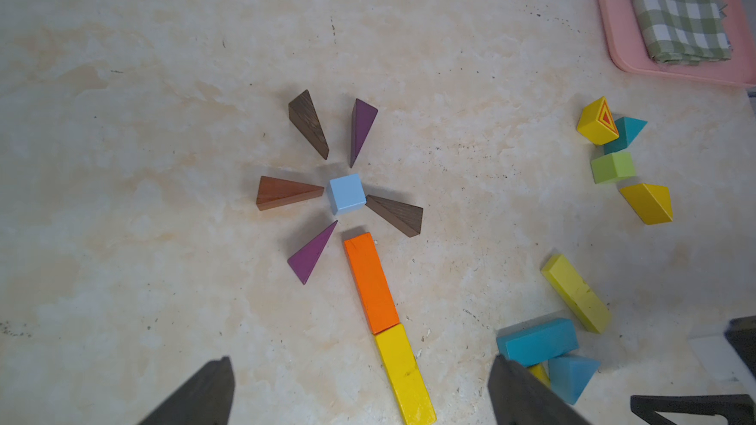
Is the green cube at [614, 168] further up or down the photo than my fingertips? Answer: up
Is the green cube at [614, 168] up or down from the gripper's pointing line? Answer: down
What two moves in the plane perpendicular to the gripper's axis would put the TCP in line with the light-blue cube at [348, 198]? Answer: 0.005 m left, 0.031 m down
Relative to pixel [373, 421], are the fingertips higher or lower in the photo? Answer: higher
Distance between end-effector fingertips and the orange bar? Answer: approx. 0.188 m
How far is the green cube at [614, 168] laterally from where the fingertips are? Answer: 0.320 m right
